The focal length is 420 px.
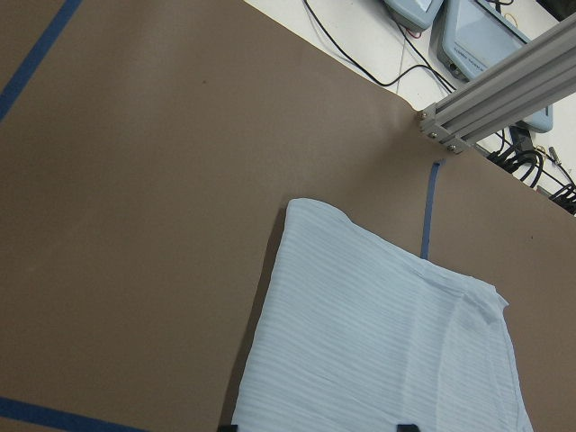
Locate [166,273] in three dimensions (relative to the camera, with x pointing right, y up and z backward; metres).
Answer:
(-0.091, -0.041, -0.314)

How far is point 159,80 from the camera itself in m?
0.36

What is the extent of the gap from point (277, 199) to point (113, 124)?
0.488ft

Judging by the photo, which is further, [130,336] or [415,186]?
[415,186]

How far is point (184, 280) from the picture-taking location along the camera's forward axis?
1.047 feet

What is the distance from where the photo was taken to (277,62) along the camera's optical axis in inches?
16.89

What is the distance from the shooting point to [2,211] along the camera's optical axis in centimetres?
27.4

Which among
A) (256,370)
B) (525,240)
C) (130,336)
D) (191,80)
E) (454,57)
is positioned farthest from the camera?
(454,57)

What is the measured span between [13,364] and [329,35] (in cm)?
57.8

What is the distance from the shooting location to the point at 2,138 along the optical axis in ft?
0.94

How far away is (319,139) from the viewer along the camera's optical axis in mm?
427

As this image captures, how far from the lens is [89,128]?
0.32 m

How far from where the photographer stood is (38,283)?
0.27 meters

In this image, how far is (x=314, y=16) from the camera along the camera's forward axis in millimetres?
631

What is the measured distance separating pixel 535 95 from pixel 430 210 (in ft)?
0.50

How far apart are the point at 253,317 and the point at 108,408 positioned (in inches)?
4.69

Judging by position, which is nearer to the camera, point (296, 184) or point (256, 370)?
point (256, 370)

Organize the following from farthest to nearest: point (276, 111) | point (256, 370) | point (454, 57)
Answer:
point (454, 57)
point (276, 111)
point (256, 370)

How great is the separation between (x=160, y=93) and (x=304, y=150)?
143 millimetres

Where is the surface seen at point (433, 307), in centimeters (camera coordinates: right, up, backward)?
(15.0, -9.2, -43.5)

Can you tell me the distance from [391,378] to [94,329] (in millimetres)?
255

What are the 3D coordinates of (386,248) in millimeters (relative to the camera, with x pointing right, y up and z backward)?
(100, -31, -426)
